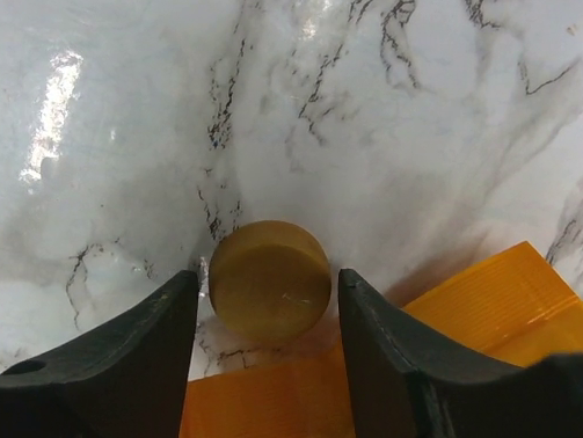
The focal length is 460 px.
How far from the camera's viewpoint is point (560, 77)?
137 mm

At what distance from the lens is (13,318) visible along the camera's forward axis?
0.151 m

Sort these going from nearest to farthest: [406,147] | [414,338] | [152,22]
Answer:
[414,338] → [152,22] → [406,147]

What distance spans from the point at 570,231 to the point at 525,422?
0.146m

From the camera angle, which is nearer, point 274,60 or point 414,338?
point 414,338

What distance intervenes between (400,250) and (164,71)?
3.71 inches

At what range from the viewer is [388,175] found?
14.4cm

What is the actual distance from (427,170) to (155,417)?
0.105 meters

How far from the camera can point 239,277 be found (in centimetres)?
13.8

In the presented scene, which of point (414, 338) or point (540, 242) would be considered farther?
point (540, 242)

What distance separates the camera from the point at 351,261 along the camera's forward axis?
15.6cm

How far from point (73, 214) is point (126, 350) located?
7.1 centimetres

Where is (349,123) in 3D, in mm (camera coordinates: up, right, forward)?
(29, 17, 137)

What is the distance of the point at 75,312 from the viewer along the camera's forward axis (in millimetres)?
153

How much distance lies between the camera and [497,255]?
0.470 feet

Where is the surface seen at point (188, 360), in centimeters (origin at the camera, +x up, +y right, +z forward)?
(-4.1, -3.0, 13.0)

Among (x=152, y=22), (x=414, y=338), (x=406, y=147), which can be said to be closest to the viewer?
(x=414, y=338)

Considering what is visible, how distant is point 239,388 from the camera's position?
14.5 cm

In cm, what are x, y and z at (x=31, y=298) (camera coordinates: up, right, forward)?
(-2.6, -8.7, 14.9)

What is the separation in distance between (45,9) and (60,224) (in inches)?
2.41

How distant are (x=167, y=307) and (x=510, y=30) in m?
0.122

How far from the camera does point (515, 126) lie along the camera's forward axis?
5.61 inches
